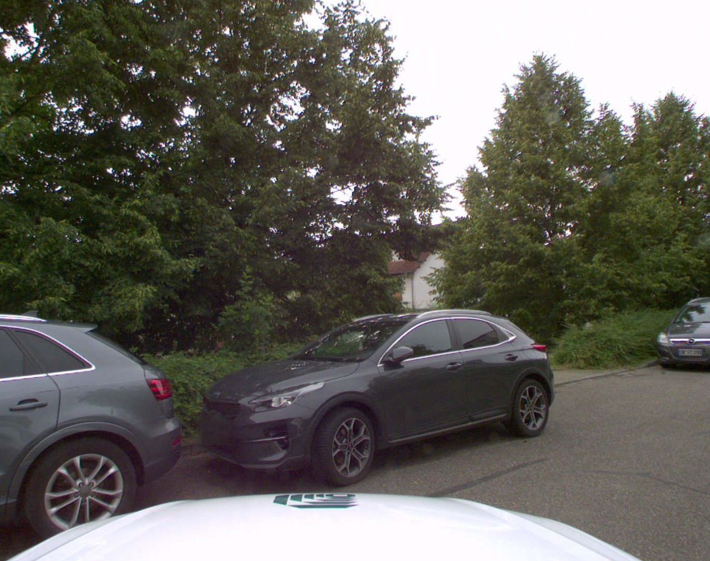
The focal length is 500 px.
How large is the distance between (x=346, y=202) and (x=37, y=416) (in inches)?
356

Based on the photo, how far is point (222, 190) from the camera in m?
8.88

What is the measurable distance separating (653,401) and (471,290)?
34.3ft

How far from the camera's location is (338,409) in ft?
14.2

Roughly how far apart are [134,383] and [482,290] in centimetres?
1597

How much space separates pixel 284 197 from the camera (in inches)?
379

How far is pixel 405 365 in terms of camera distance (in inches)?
192

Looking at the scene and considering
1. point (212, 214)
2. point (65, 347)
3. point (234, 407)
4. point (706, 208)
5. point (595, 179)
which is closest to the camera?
point (65, 347)

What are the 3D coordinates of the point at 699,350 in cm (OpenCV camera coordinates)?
(723, 148, 1134)

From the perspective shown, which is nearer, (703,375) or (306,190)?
(306,190)

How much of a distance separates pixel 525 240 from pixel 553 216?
2815mm

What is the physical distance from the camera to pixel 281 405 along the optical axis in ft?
13.8

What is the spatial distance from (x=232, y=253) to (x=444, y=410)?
4.20m

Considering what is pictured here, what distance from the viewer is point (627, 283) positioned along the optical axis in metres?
16.3

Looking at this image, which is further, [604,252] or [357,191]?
[604,252]

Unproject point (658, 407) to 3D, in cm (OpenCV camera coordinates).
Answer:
(421, 178, 743)

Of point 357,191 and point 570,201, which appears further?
point 570,201

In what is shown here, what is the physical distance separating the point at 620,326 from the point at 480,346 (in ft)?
32.8

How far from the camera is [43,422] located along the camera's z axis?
3.02m

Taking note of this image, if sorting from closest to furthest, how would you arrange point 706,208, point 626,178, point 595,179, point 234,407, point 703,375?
point 234,407, point 703,375, point 626,178, point 595,179, point 706,208

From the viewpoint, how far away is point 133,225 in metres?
7.10

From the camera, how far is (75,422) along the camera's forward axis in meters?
3.07

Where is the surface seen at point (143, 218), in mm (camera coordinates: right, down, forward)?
(-3033, -872, 6908)
